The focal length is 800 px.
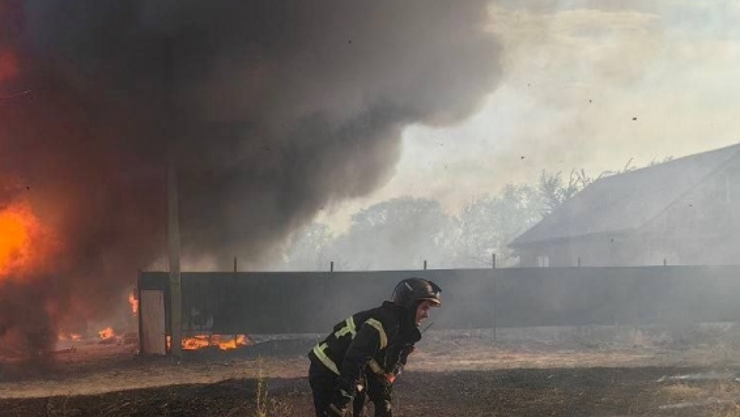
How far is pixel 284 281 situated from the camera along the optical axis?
21761 millimetres

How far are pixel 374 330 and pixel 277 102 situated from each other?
16.6 metres

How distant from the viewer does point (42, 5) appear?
19.7m

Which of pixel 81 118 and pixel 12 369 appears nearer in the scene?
pixel 12 369

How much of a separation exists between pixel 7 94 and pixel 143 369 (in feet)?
27.2

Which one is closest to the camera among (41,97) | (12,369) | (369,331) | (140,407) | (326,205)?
(369,331)

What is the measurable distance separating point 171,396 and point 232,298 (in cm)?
900

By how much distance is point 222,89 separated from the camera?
21.5m

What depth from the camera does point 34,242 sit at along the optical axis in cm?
2072

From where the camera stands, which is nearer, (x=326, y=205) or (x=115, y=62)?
(x=115, y=62)

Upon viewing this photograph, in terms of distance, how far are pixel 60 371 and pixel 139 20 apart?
928 cm

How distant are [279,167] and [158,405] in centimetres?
1246

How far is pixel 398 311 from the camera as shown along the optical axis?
640cm

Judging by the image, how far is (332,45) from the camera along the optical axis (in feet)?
70.3

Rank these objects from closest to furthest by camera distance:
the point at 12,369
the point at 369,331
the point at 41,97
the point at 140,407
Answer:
1. the point at 369,331
2. the point at 140,407
3. the point at 12,369
4. the point at 41,97

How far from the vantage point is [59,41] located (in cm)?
2000

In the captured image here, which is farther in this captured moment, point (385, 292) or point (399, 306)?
point (385, 292)

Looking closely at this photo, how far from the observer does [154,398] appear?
12.3m

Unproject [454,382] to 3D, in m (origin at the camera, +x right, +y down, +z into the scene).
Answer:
(1.42, 2.97, 13.93)

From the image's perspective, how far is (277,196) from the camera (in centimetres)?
2389

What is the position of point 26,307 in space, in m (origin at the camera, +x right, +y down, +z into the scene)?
(-8.86, 2.58, 19.98)

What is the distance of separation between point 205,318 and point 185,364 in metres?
2.55

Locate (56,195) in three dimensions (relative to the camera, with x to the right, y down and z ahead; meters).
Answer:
(-8.56, -0.35, 21.17)
